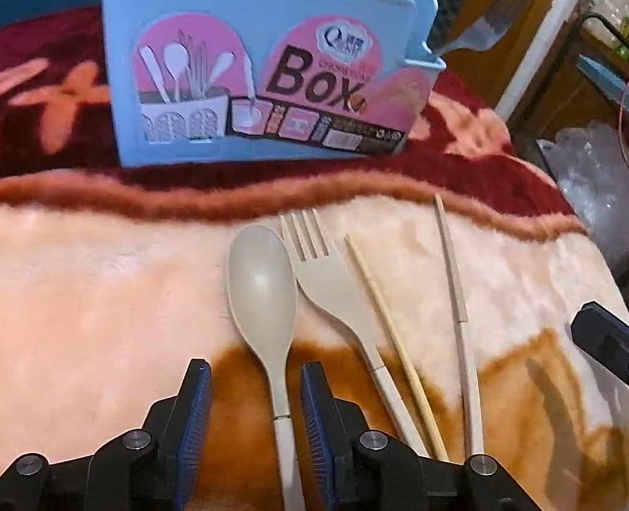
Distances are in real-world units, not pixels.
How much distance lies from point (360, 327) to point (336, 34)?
0.13 m

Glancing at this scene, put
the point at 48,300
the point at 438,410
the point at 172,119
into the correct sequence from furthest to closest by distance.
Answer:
the point at 172,119 → the point at 438,410 → the point at 48,300

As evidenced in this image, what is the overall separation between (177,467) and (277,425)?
5.2 cm

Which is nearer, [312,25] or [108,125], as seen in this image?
[312,25]

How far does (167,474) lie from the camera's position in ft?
0.21

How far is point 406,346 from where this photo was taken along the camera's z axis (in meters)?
0.15

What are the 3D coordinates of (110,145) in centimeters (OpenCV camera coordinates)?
(-11.5, -6.6, 18.0)

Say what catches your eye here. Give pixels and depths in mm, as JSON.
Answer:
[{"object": "thin wooden chopstick", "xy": [407, 363], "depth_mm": 146}, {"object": "beige spoon", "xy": [268, 297], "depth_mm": 142}, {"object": "beige chopstick", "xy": [460, 309], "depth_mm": 174}, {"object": "beige fork", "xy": [336, 294], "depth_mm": 158}, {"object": "blue utensil box", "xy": [262, 67], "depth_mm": 153}]

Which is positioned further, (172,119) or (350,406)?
(172,119)

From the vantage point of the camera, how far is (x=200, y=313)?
0.448 ft

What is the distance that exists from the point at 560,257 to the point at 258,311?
234 millimetres

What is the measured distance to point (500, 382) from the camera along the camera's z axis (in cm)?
15.7

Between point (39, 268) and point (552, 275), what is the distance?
0.988 ft

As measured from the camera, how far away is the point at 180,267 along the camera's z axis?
0.474ft

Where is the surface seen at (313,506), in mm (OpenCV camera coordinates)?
(3, 86, 105)

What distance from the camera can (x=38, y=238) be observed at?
13.1 centimetres

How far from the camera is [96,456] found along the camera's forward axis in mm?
60

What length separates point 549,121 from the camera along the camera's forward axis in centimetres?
67.4
